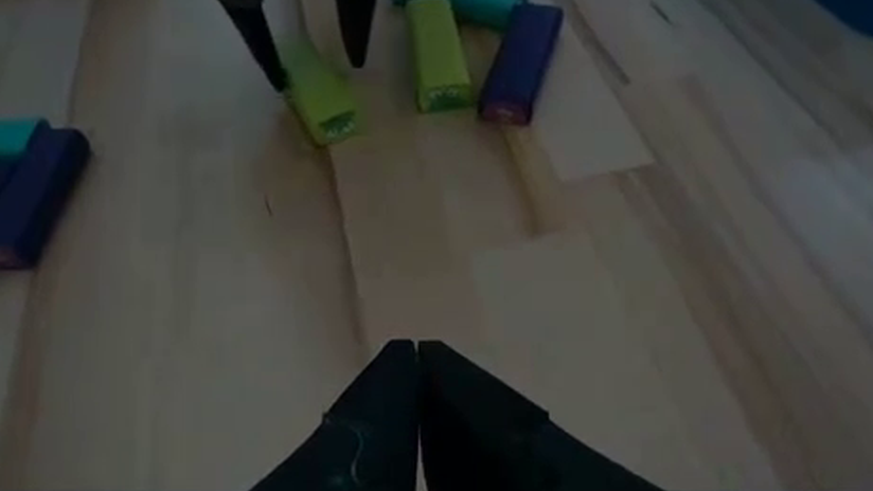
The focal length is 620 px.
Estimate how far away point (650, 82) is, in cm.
28.5
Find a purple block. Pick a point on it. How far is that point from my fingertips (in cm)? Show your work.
Where the fingertips would meet: pixel (418, 365), depth ≈ 10.9 cm
Purple block: pixel (534, 21), depth ≈ 30.1 cm
Forward = object depth - fingertip depth = 30.1 - 10.9 = 19.2 cm
Right of the fingertips ≈ 7.6 cm
Down from the fingertips ≈ -13.6 cm
Distance = sqrt(forward^2 + right^2 + down^2) = sqrt(19.2^2 + 7.6^2 + (-13.6)^2) = 24.7 cm
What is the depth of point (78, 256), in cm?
26.5
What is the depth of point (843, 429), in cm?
18.2
